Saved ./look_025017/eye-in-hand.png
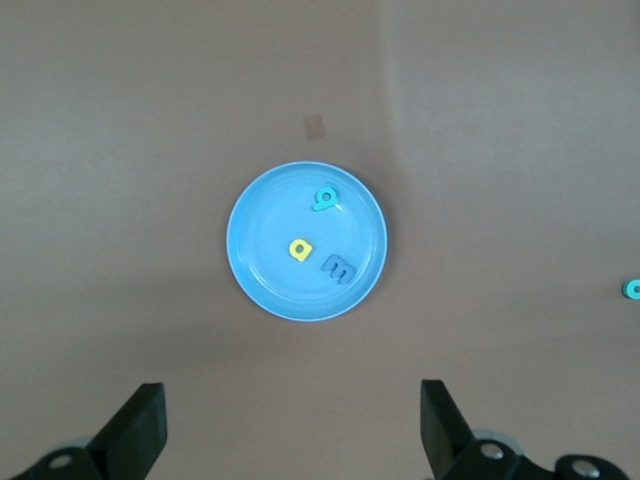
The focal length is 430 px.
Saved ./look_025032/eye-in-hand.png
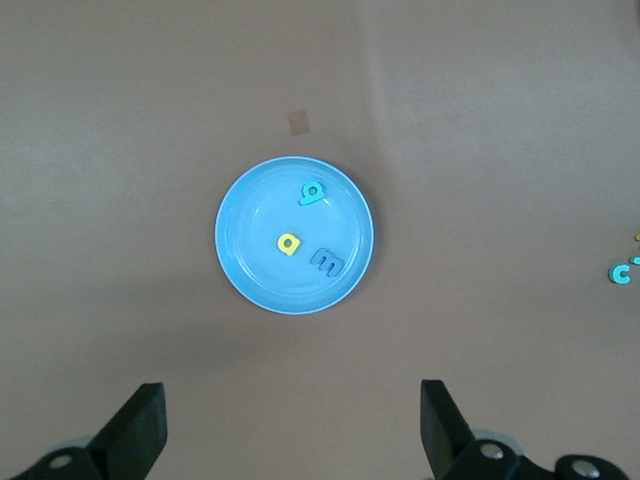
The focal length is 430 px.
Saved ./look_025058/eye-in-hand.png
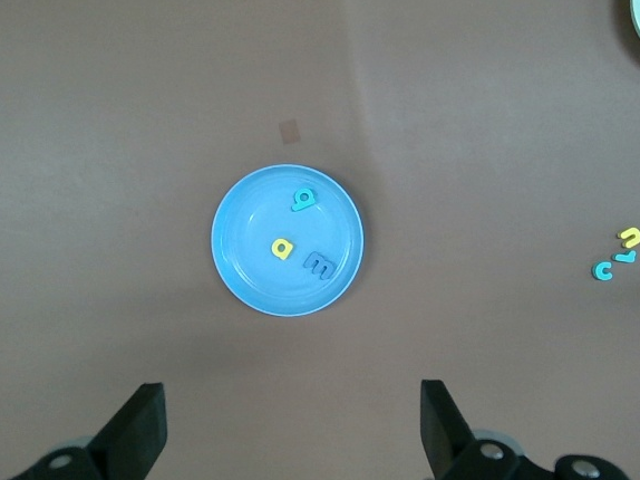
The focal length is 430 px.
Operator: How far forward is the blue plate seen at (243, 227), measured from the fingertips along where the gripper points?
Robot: ~0.412 m
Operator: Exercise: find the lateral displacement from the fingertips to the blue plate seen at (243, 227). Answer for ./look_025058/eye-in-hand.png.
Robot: 0.095 m to the left
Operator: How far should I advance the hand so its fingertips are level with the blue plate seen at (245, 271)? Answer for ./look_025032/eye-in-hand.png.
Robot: ~0.391 m
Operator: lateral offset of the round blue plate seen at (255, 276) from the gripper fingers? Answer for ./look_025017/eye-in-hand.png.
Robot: 0.076 m to the left
